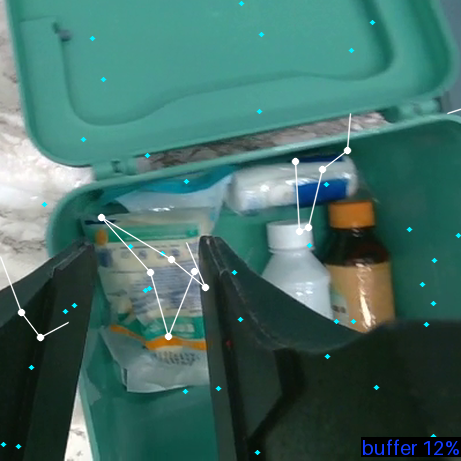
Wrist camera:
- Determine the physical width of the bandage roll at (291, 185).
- The bandage roll at (291, 185): about 2.8 cm.
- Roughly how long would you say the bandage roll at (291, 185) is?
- 8.9 cm, roughly.
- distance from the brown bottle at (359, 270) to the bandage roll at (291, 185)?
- roughly 7.1 cm
